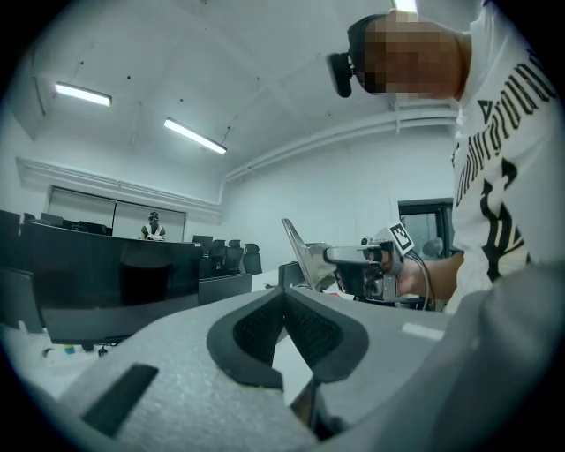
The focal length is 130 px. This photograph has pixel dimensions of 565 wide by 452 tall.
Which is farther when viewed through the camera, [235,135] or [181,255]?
[235,135]

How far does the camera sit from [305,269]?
228 millimetres

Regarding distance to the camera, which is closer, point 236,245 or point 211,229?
point 236,245

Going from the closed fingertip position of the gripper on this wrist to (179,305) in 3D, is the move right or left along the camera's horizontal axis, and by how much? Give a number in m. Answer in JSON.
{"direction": "left", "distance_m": 0.422}

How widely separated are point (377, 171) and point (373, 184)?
226 millimetres

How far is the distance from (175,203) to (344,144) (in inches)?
159.02

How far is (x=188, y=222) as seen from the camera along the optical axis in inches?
125.52

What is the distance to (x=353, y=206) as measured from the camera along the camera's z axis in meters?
1.88

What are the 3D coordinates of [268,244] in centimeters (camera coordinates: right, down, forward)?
(-30.0, 44.9, 275.8)

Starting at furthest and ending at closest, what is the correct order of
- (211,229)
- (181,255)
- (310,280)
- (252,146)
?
(211,229)
(252,146)
(181,255)
(310,280)

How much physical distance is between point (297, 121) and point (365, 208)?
1.96 meters

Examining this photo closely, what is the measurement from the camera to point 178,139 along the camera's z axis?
2.35 meters

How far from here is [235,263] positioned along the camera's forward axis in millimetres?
2831

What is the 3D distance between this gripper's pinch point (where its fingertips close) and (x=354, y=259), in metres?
0.16

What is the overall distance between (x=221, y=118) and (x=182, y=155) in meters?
1.63

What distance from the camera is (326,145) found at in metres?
2.24

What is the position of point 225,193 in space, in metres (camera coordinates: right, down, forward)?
(-1.844, -0.958, 4.028)

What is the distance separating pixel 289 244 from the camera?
2.48 metres

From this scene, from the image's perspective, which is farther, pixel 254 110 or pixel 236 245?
pixel 236 245

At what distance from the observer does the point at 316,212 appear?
7.336 ft

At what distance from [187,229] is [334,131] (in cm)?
397.8

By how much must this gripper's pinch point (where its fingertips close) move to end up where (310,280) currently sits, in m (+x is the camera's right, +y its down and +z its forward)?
(0.041, 0.050, 0.119)

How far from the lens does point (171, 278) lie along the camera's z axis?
394 millimetres

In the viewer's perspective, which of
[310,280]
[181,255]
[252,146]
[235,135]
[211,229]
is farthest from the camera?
[211,229]

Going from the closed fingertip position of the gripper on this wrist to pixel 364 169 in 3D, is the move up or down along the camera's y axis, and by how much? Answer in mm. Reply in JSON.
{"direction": "up", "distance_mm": 913}

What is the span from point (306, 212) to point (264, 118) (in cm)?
196.2

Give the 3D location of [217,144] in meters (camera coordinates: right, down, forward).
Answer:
(-1.192, -1.447, 2.079)
